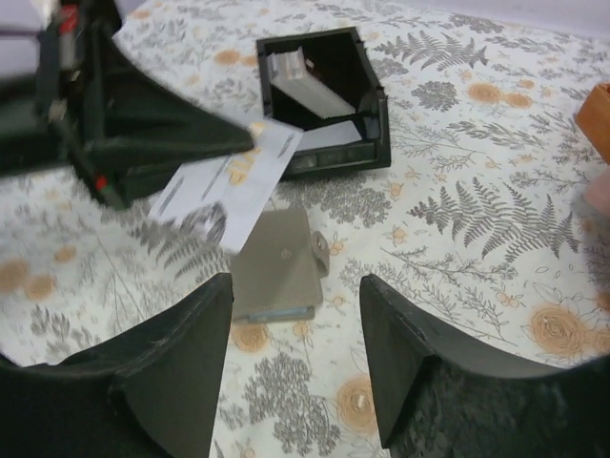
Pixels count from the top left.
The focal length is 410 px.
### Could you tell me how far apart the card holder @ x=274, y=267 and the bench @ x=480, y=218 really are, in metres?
0.209 m

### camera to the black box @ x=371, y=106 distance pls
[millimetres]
434 mm

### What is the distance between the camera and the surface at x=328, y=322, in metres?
0.351 m

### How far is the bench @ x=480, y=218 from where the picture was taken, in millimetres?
407 mm

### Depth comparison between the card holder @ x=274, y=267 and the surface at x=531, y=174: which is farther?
the surface at x=531, y=174

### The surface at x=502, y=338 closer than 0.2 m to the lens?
no

